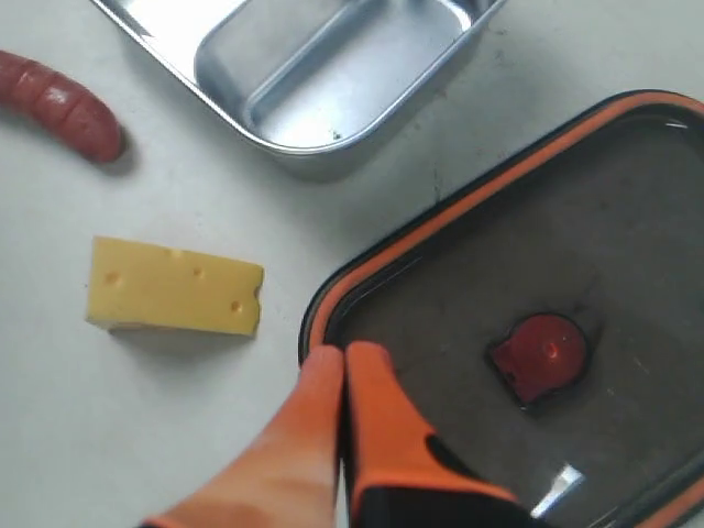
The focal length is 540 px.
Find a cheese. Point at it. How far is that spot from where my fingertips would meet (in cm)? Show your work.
Where the fingertips would meet: at (347, 384), depth ≈ 12.0 cm
Cheese: at (177, 288), depth ≈ 22.4 cm
Forward = object depth − fingertip depth = 22.4 − 12.0 = 10.4 cm
Right of the fingertips ≈ -7.0 cm
Down from the fingertips ≈ -1.2 cm
Distance = √(forward² + right² + down²) = √(10.4² + (-7.0)² + (-1.2)²) = 12.6 cm
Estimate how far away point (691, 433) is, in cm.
22.3
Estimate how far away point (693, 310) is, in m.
0.23
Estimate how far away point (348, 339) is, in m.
0.24
